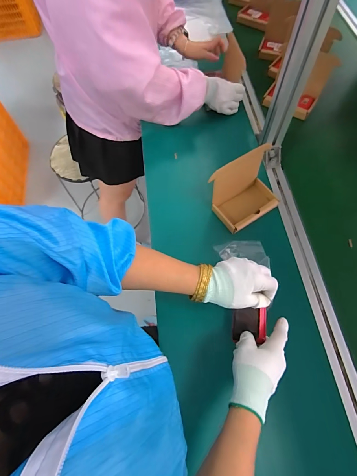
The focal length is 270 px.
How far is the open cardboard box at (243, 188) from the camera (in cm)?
58.9
